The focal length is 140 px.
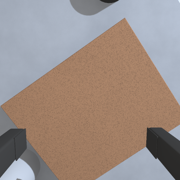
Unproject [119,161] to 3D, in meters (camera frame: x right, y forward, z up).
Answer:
(0.045, 0.220, -0.109)

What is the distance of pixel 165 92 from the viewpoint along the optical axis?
20.9 centimetres

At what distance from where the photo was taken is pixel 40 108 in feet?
0.683

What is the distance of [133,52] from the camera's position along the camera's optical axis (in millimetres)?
201

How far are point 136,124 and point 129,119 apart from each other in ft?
0.041

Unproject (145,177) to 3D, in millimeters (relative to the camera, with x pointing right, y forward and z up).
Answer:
(107, 274, -167)

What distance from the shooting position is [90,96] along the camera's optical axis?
20.7 cm

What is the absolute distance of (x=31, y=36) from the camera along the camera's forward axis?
0.787ft

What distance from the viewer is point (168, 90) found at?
8.21 inches

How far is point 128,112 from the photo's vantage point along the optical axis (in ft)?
0.693

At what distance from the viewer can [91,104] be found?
0.209m

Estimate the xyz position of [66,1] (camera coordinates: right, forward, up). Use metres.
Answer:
(-0.038, 0.235, 0.144)

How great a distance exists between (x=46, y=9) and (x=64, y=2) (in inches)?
1.24

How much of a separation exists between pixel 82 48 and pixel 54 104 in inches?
3.47

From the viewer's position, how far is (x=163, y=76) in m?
0.252
